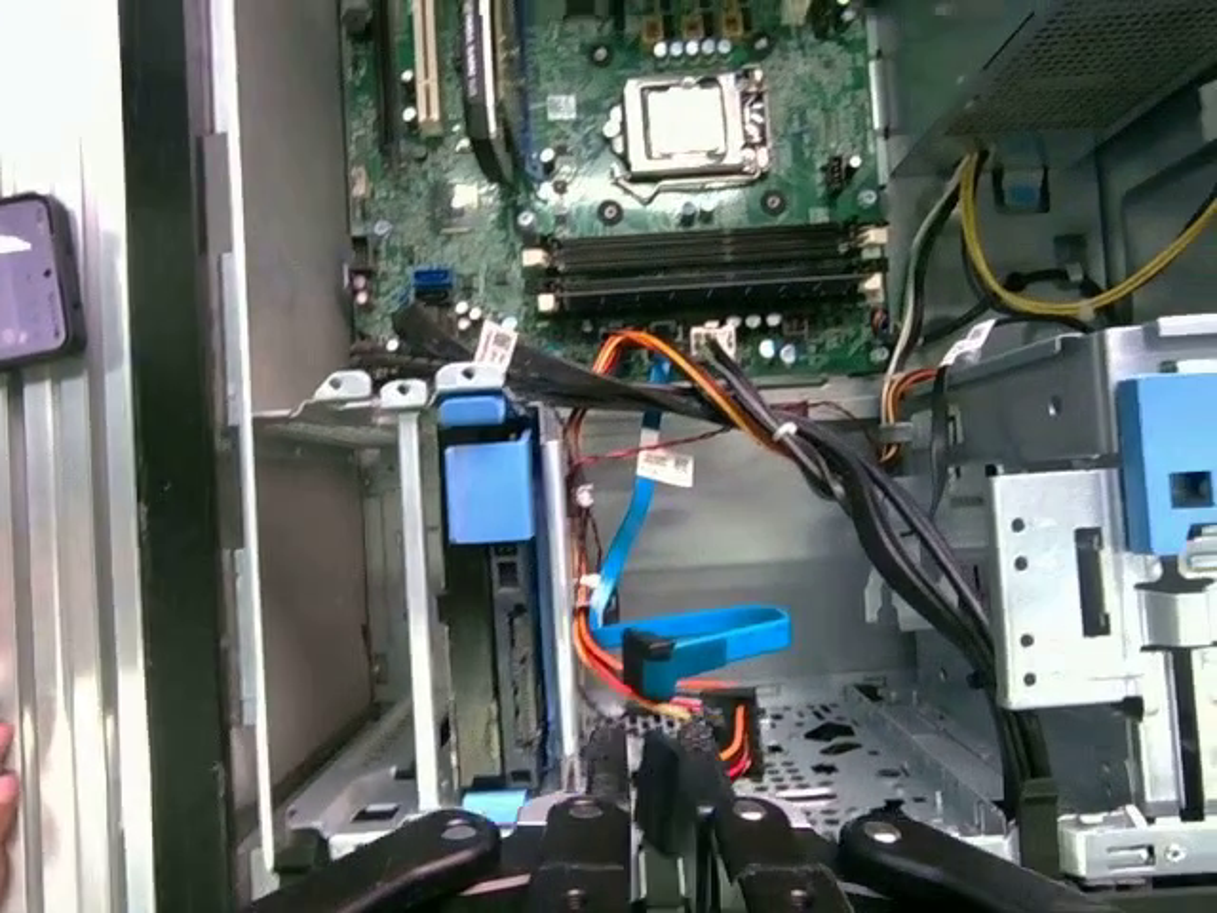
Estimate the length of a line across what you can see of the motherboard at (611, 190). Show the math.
Real span ~ 24.2 cm
Opposite edges: (350, 190), (881, 190)
Span in the image = 881 - 350 = 531 px
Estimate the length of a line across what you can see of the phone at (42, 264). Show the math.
Real span ~ 7.7 cm
Opposite edges: (42, 196), (42, 360)
Span in the image = 360 - 196 = 164 px
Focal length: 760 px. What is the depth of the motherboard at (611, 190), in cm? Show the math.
Distance from the camera = focal length * real span / span in the image = 760 * 24.2 / 531 = 34.6 cm
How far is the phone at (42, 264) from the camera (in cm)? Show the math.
Distance from the camera = focal length * real span / span in the image = 760 * 7.7 / 164 = 35.7 cm
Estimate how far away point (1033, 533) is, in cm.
19.4
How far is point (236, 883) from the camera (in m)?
0.185
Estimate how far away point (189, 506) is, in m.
0.185
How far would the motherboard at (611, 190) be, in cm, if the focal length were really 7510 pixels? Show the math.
Distance from the camera = focal length * real span / span in the image = 7510 * 24.2 / 531 = 342.3 cm
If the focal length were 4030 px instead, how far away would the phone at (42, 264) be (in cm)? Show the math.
Distance from the camera = focal length * real span / span in the image = 4030 * 7.7 / 164 = 189.2 cm
